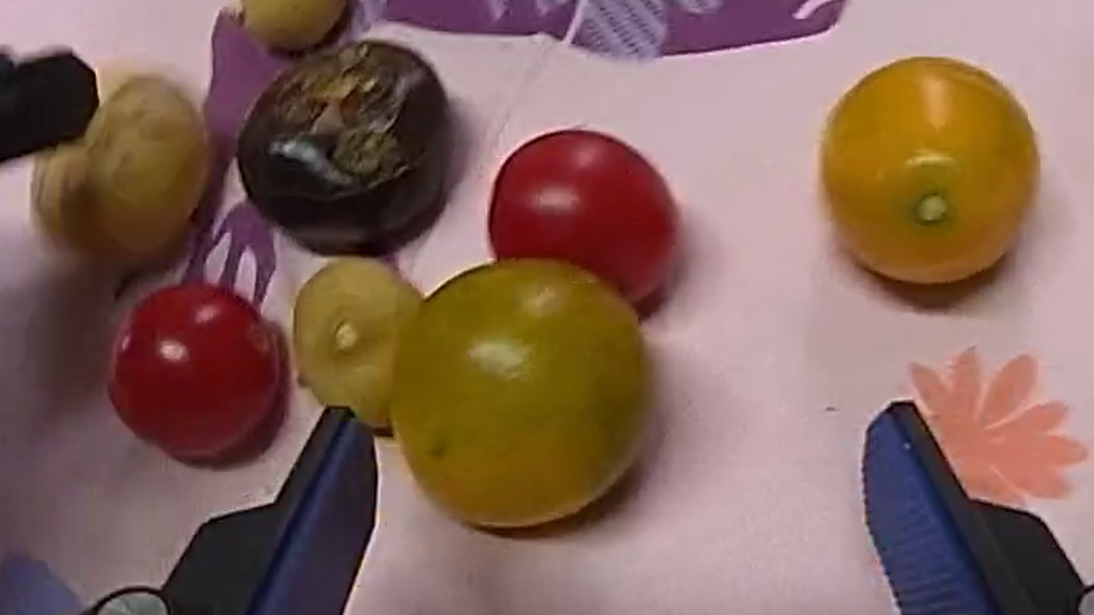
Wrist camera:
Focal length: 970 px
1. Teleop here, how wide is the orange fruit at (931, 154) so I can set the jaws?
35 millimeters
2. Give the depth of the orange fruit at (931, 154) relative to the camera.
143 millimeters
